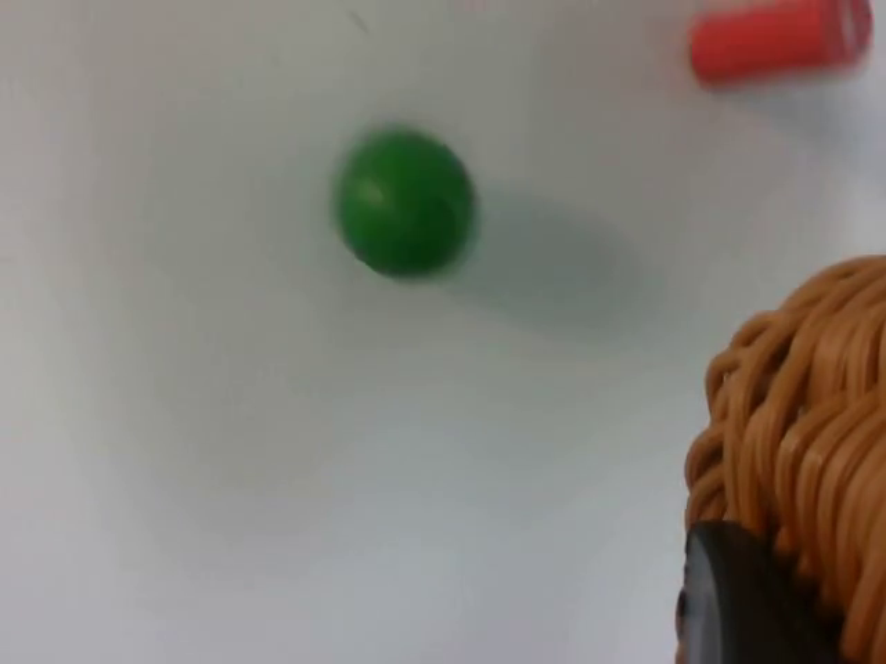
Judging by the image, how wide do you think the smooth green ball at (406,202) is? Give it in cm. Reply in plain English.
The smooth green ball at (406,202) has a width of 4.4cm.

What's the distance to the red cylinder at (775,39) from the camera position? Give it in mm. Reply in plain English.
From where the picture was taken, the red cylinder at (775,39) is about 311mm away.

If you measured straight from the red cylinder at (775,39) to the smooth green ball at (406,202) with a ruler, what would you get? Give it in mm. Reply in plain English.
A string stretched from the red cylinder at (775,39) to the smooth green ball at (406,202) would measure 160mm.

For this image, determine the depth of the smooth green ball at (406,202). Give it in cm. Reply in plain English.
The distance from the camera to the smooth green ball at (406,202) is 25.1cm.

